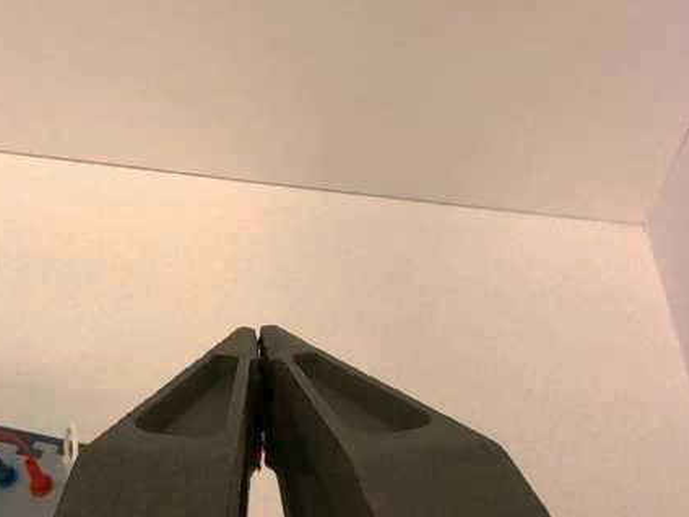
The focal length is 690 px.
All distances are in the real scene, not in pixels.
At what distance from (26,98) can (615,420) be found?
1.984 feet

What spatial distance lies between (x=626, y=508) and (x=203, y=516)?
20.18 inches

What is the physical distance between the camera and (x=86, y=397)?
52.3 centimetres

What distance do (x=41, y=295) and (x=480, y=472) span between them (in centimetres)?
57.8

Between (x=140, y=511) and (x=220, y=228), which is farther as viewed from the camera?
(x=220, y=228)

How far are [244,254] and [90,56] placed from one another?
0.793ft

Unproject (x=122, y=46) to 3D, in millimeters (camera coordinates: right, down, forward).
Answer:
(-207, -199, 615)

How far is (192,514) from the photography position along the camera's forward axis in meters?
0.072

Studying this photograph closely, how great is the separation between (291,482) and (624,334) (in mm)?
559

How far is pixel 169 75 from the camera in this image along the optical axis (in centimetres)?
63.5

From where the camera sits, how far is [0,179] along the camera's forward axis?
67.9 cm

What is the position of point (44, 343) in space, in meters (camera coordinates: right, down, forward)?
(-0.251, 0.073, 0.551)

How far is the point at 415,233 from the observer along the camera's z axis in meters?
0.683

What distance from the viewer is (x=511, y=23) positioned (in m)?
0.585

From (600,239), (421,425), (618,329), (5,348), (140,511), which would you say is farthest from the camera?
(600,239)

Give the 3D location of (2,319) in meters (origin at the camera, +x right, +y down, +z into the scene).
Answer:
(-0.296, 0.054, 0.563)

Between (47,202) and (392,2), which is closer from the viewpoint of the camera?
(392,2)

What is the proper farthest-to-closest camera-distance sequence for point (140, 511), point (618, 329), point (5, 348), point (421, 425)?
point (618, 329) > point (5, 348) > point (421, 425) > point (140, 511)

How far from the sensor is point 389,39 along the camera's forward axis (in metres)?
0.600

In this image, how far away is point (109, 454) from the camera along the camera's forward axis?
81 mm

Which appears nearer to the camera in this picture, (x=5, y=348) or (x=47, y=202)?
(x=5, y=348)

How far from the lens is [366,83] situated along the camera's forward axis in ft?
2.066

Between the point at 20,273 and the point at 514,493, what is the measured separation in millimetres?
607
